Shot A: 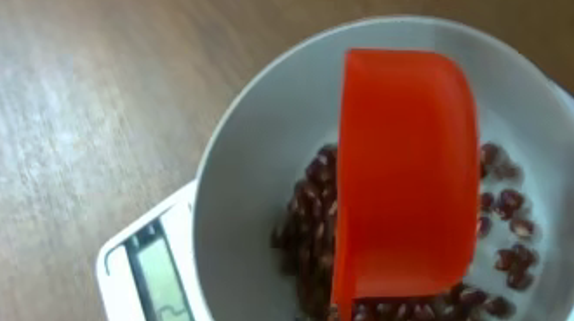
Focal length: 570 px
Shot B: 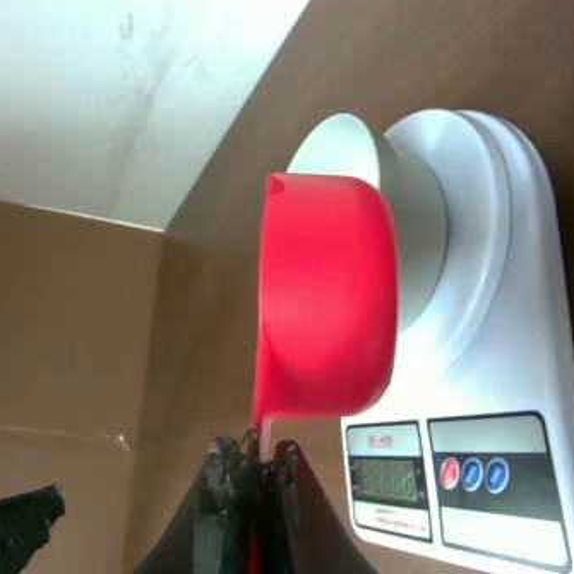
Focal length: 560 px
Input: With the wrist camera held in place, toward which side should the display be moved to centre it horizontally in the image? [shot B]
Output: left
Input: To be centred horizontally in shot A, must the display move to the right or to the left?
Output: right
